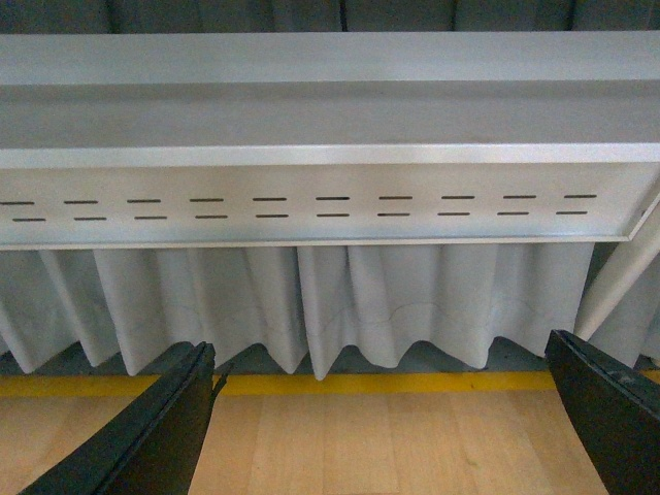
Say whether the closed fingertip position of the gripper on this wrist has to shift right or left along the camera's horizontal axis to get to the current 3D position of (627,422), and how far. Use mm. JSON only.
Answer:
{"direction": "right", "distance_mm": 46}

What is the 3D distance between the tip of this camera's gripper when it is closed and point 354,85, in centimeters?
51.5

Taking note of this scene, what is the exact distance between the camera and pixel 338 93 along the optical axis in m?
0.517

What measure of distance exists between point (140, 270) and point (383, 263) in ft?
1.373

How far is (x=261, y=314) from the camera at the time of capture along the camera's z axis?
0.781 m

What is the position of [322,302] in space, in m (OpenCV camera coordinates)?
(-0.014, 0.085, 0.697)

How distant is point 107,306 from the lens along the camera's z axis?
75.9 cm

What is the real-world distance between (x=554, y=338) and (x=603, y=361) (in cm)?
1.4

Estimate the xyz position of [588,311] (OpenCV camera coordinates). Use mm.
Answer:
(430, 99, 679)

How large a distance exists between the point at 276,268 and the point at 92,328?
36.5 cm

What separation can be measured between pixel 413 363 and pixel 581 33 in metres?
0.631

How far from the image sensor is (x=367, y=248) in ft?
2.180

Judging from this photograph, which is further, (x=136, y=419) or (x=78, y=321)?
(x=78, y=321)

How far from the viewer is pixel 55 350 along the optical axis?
0.781 metres

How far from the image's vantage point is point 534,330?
71.1 centimetres

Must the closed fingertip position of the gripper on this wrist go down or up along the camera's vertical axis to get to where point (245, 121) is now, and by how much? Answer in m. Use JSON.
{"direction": "up", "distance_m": 0.170}

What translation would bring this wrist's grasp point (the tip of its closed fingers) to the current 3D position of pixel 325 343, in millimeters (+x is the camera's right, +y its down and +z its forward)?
(-17, 137, 618)

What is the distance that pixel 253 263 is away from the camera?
2.243 ft

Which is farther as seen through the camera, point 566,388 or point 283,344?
point 283,344

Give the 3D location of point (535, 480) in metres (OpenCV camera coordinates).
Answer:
(0.329, 0.365, 0.652)

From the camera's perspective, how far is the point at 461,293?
703mm

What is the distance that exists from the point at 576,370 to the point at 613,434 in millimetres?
13

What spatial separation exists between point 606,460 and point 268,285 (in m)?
0.640

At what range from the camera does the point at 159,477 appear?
0.242 ft
